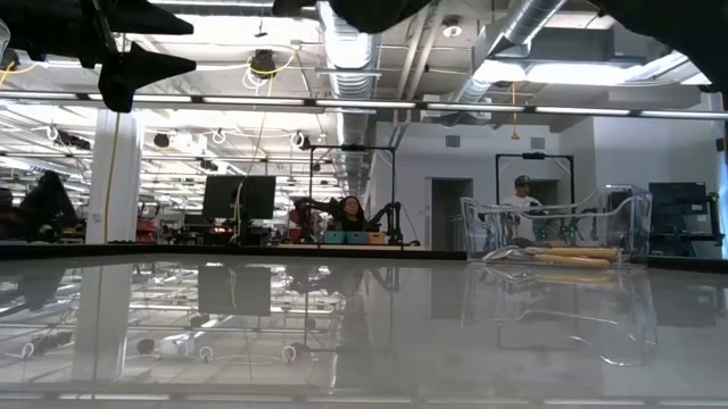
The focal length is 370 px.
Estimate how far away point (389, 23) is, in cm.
24.8
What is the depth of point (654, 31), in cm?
33.0
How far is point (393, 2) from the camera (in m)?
0.223
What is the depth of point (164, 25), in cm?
36.8
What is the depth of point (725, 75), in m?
0.333
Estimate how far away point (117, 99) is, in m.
0.423
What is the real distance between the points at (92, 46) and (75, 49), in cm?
3.4
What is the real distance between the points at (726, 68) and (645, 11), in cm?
9.1
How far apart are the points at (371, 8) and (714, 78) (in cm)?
33.6
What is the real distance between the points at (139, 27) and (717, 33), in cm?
51.2
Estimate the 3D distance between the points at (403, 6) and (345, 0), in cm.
3.7
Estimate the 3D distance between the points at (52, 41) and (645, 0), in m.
0.532
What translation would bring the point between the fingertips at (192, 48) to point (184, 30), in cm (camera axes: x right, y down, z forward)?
0.5, -0.7, -2.8
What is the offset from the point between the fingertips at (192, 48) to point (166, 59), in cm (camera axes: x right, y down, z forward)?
-3.5, 0.8, 1.2
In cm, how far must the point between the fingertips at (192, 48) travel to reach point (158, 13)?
4.6
